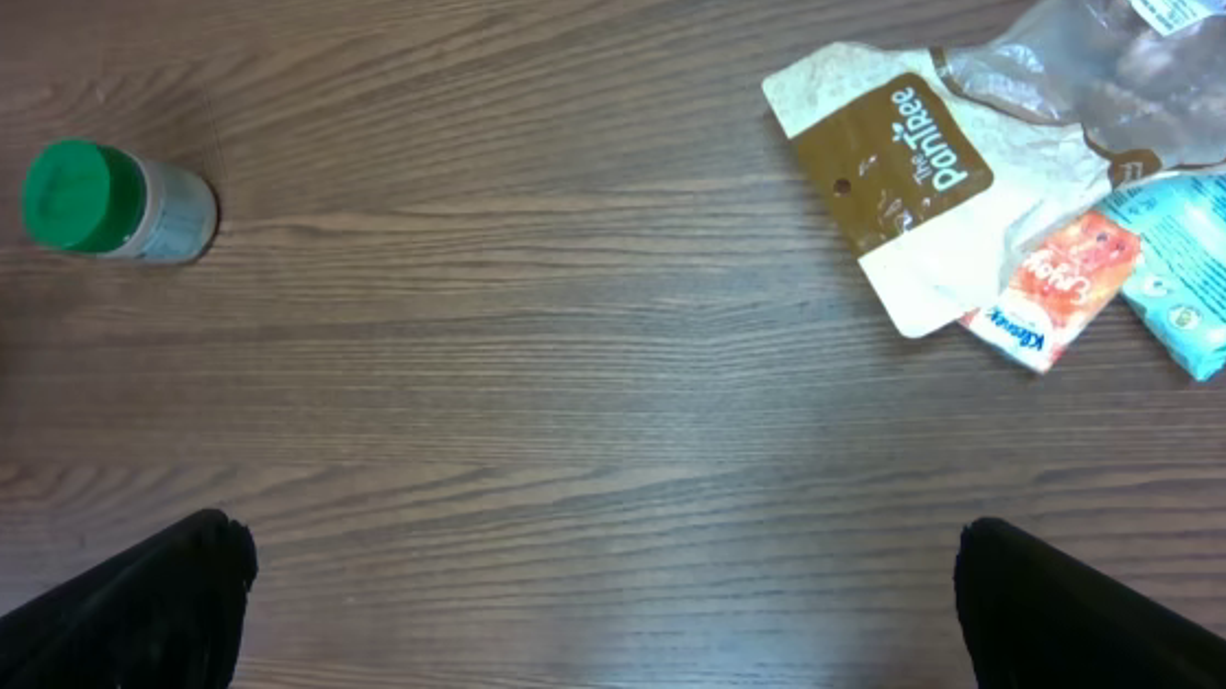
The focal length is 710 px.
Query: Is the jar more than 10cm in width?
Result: No.
